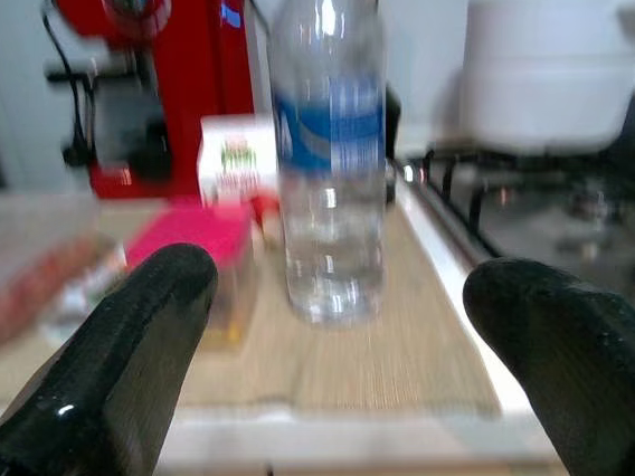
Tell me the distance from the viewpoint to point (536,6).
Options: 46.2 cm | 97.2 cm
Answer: 46.2 cm
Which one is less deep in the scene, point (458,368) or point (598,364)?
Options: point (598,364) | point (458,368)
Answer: point (598,364)
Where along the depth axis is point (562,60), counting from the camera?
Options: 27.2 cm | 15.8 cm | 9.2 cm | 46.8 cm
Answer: 46.8 cm
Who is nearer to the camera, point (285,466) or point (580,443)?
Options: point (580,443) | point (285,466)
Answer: point (580,443)
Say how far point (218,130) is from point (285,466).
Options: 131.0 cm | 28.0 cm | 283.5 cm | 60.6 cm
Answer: 28.0 cm
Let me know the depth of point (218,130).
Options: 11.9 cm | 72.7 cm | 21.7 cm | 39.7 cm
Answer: 39.7 cm
